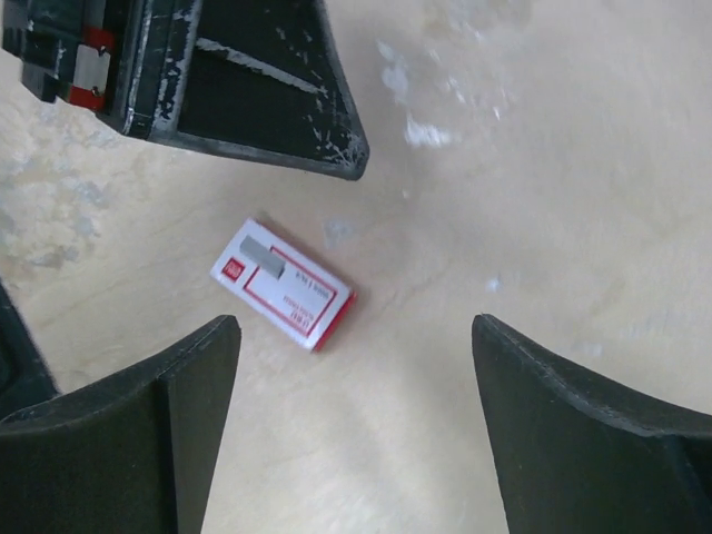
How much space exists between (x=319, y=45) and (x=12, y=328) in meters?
0.26

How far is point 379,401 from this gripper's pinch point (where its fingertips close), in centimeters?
10.2

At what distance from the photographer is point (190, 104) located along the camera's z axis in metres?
0.12

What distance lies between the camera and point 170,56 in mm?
100

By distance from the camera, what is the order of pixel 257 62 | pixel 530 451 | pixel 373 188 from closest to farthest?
1. pixel 530 451
2. pixel 257 62
3. pixel 373 188

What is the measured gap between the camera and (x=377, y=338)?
24.3 centimetres

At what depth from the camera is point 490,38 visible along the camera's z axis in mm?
260

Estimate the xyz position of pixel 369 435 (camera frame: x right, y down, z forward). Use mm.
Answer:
(7, 83, 236)

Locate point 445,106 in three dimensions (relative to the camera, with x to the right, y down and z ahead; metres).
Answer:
(0.048, -0.086, 0.258)

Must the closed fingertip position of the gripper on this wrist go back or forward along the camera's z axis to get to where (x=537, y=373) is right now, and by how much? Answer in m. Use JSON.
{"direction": "back", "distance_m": 0.053}

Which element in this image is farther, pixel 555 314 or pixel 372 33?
pixel 372 33

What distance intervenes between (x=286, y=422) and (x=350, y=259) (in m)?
0.09

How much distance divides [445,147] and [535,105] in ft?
0.17

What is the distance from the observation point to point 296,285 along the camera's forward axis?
0.788ft

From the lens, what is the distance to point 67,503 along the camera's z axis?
64 mm

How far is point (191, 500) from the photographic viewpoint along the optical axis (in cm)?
10.9

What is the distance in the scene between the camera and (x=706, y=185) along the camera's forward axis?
0.23 meters

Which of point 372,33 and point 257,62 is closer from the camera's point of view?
point 257,62

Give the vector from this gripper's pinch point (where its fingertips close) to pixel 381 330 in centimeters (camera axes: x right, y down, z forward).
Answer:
(1.3, 1.5, 9.4)

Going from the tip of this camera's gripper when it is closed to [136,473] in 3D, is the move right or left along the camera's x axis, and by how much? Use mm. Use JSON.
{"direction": "left", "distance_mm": 37}

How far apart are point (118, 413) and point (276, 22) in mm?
103

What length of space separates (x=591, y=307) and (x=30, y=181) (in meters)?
0.33

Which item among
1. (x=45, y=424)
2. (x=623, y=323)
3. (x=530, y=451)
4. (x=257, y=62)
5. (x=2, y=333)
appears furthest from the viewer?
(x=2, y=333)

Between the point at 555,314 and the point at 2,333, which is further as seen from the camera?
the point at 2,333

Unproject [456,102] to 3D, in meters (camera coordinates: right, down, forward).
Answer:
(0.054, -0.087, 0.257)

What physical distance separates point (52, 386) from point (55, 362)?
14mm

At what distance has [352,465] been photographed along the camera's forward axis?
0.771 feet
